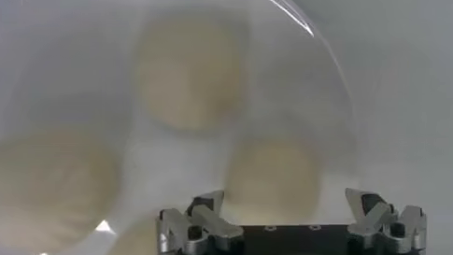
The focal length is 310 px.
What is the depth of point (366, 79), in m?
0.29
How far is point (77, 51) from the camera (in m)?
0.21
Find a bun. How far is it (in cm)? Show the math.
Pixel: (274, 177)
Edge pixels: (226, 181), (319, 181)
Apparent span = 319 − 226 = 93 px
True span ≈ 8.1 cm
Distance = focal length × true span ÷ apparent span = 310 × 8.1 ÷ 93 = 27.0 cm
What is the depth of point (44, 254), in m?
0.21
